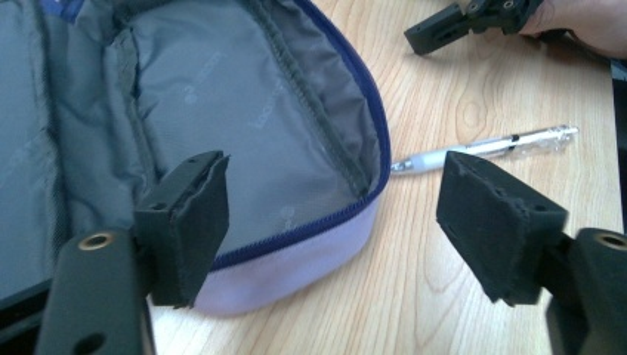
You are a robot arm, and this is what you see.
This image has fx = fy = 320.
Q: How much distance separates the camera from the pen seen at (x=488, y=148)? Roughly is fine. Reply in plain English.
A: It's about 8 in away.
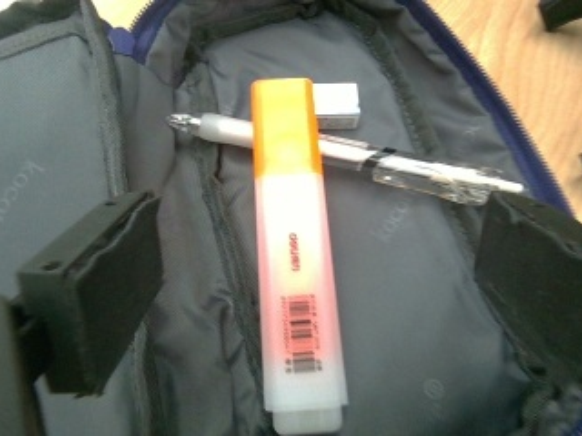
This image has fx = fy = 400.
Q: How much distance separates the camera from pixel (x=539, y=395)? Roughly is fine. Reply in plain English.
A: It's about 5 in away.
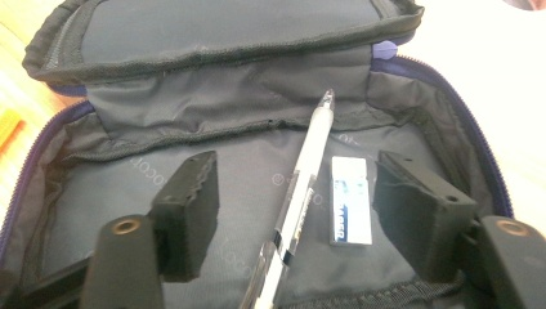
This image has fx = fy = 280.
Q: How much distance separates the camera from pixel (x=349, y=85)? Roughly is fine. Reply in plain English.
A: It's about 6 in away.
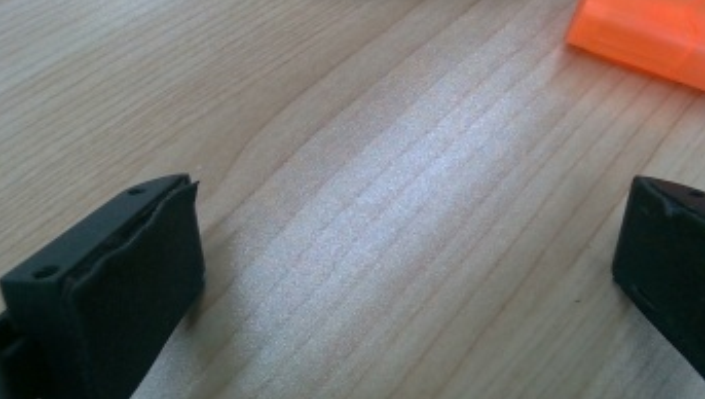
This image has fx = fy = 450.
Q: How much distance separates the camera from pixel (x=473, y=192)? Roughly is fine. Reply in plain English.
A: It's about 4 in away.
